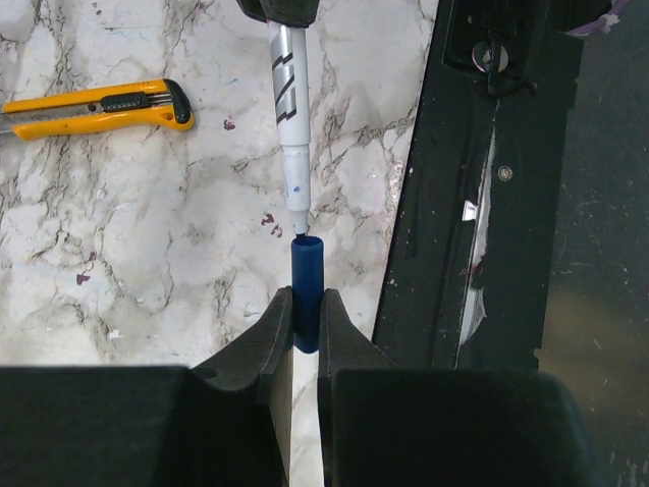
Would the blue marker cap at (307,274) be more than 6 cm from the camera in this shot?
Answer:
yes
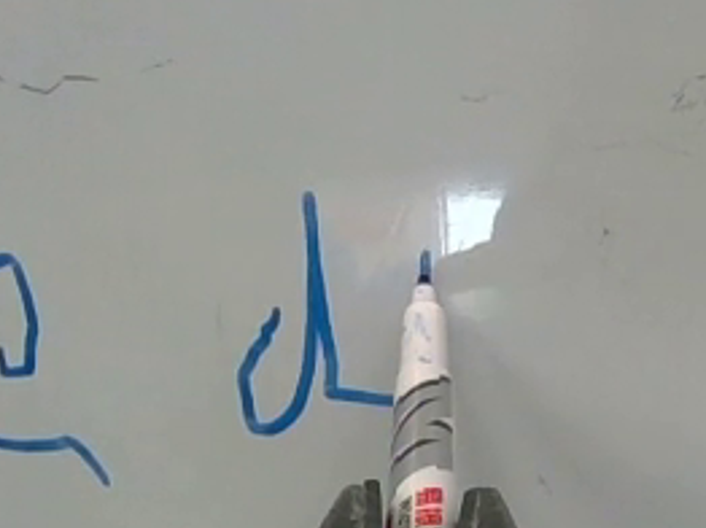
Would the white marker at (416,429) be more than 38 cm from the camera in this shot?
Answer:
no
